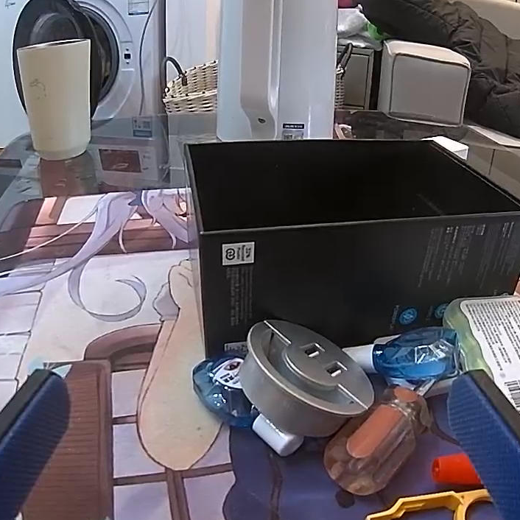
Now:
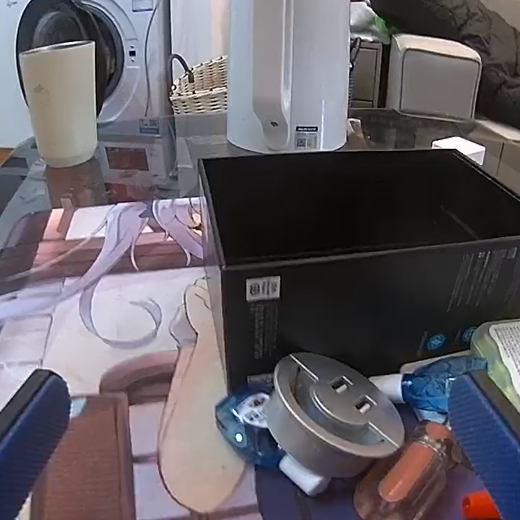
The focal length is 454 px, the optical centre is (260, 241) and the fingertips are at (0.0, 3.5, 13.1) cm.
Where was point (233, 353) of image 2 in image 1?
[211, 321]
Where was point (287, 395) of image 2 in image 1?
[261, 356]
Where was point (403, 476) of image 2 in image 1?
[370, 434]
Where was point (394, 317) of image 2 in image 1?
[366, 290]
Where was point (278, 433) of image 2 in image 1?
[252, 393]
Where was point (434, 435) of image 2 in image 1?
[404, 399]
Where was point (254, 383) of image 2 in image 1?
[231, 349]
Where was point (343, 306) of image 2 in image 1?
[316, 274]
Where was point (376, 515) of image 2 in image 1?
[346, 475]
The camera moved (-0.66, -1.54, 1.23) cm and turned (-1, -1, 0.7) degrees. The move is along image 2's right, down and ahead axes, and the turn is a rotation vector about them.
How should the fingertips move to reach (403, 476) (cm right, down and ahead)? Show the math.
Same point in image 1: (370, 434)
Lens distortion: too large to triangulate
Depth ≈ 13.5 cm
Right of the camera ≈ 4.9 cm
Down from the camera ≈ 8.1 cm
From the fingertips = (right, down, depth) − fingertips = (4.9, 8.1, 13.5) − (0.0, 3.5, 13.1) = (4.9, 4.6, 0.4) cm
Is that point where the fingertips would close? no
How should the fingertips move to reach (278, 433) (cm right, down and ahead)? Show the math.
Same point in image 1: (252, 393)
Lens distortion: too large to triangulate
Depth ≈ 15.1 cm
Right of the camera ≈ 0.7 cm
Down from the camera ≈ 6.8 cm
From the fingertips = (right, down, depth) − fingertips = (0.7, 6.8, 15.1) − (0.0, 3.5, 13.1) = (0.7, 3.3, 2.0) cm
Is that point where the fingertips would close? no
